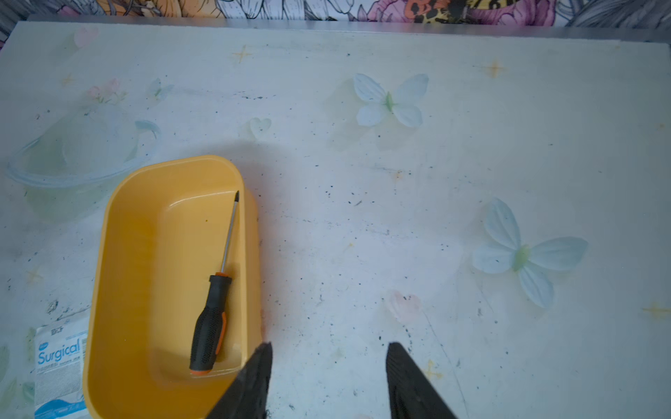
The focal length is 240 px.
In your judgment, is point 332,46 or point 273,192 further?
point 332,46

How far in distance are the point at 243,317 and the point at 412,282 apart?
7.19 inches

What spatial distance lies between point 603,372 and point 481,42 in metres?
0.389

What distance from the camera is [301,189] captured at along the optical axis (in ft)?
1.020

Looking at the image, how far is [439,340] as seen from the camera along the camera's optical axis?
0.251 metres

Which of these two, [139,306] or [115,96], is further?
[115,96]

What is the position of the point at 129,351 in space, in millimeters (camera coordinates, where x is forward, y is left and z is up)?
(257, 220, -137)

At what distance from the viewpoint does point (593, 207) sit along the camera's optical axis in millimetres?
264

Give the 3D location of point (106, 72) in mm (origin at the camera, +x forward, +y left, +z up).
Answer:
(411, 391, 240)

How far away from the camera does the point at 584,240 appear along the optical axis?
0.844 ft

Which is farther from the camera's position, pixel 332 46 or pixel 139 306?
pixel 332 46

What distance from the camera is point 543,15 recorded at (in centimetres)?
33.9

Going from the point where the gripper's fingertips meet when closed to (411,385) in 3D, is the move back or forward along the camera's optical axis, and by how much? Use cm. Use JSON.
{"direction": "back", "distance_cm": 2.5}

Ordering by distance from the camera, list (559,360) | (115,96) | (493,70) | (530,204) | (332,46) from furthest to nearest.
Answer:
1. (115,96)
2. (332,46)
3. (493,70)
4. (530,204)
5. (559,360)

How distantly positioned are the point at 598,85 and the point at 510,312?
0.965 feet

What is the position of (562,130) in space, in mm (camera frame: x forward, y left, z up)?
(288, -286, 101)

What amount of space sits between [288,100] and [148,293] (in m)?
0.303

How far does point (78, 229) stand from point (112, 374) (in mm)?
224

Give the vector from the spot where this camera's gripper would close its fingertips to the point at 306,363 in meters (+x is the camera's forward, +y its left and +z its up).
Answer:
(0.166, 0.025, -0.100)

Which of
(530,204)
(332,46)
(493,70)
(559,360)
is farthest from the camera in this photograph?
(332,46)

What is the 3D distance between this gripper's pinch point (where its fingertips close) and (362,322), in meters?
0.184

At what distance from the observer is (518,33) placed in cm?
33.3

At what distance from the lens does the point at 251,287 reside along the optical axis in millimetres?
244

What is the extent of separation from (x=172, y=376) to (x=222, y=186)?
0.219 metres

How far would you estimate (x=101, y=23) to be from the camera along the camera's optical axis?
443 millimetres

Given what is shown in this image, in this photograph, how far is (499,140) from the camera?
295 millimetres

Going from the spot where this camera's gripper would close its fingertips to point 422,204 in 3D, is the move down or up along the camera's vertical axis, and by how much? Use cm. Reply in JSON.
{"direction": "up", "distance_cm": 6.6}
